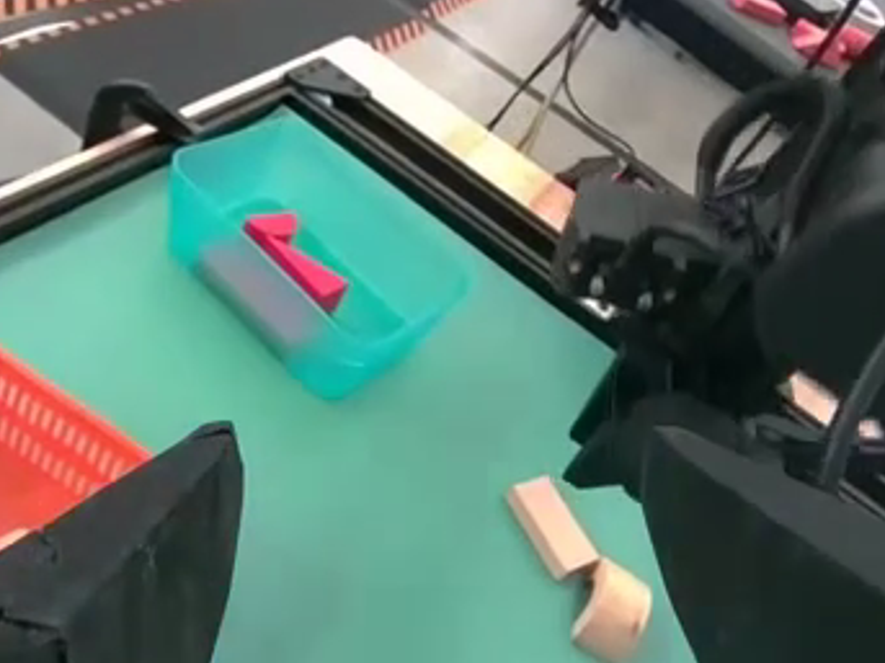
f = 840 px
Query: how far r the fingers from the translucent teal tray near (390,346)
Measure in cm.
Result: Roughly 40.7 cm
